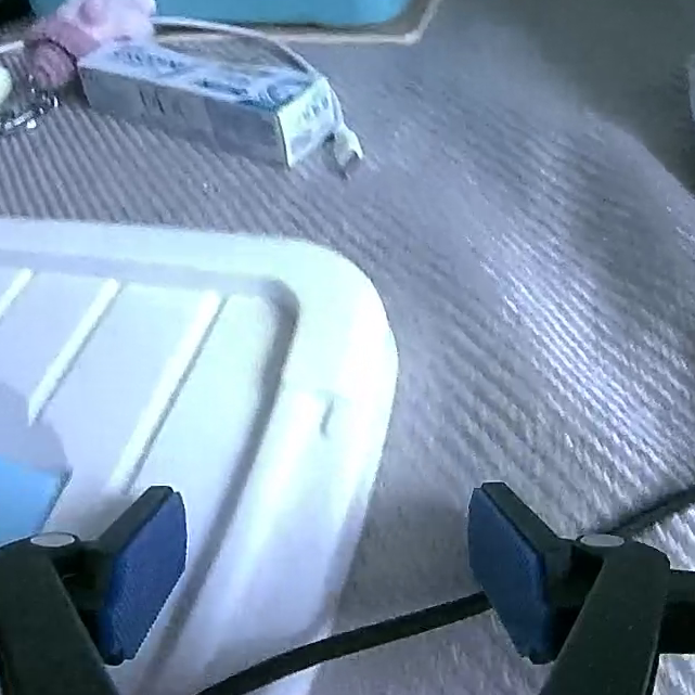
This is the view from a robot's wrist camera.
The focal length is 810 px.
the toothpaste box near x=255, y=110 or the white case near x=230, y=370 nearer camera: The white case.
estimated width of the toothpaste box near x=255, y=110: 3.3 cm.
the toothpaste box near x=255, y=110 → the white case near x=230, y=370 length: 11.9 cm.
